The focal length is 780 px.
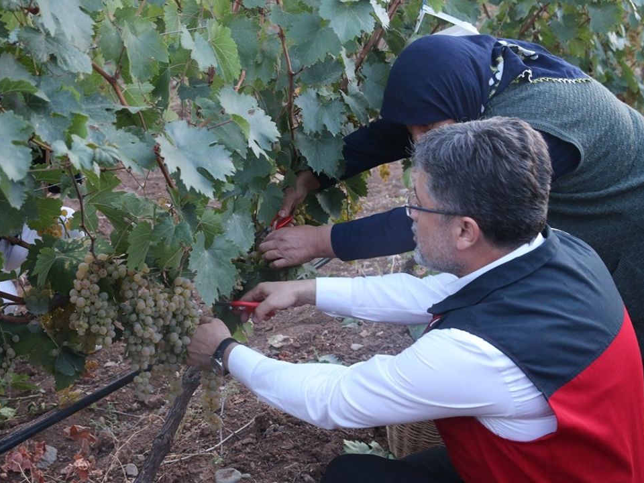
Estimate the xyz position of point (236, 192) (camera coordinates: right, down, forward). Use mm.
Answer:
(-246, -142, 2237)

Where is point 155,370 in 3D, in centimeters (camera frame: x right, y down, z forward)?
(-45, 35, 208)

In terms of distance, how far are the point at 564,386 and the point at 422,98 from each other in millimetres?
958

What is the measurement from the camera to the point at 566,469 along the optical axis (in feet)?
6.20

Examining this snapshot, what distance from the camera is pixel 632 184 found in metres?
2.47

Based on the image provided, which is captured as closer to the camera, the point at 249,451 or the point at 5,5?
the point at 5,5

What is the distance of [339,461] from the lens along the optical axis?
91.8 inches

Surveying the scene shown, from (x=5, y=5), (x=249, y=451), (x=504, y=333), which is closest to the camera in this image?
(x=5, y=5)

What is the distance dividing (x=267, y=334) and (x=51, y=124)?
106 inches

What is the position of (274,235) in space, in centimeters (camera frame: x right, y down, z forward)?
(-15, -2, 246)

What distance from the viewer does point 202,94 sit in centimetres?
209

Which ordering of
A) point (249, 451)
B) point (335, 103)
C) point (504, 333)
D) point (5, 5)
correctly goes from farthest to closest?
point (249, 451)
point (335, 103)
point (504, 333)
point (5, 5)

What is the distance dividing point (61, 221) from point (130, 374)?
2.56 feet

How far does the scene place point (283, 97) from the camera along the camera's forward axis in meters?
2.47

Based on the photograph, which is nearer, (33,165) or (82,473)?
(33,165)

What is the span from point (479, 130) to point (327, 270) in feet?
9.84

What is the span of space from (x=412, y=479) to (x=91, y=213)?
1178mm

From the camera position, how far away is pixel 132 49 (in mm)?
1832

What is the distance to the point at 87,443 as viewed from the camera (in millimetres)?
3010

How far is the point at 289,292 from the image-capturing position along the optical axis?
230 cm

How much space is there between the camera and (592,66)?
203 inches

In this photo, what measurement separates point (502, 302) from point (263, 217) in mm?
872
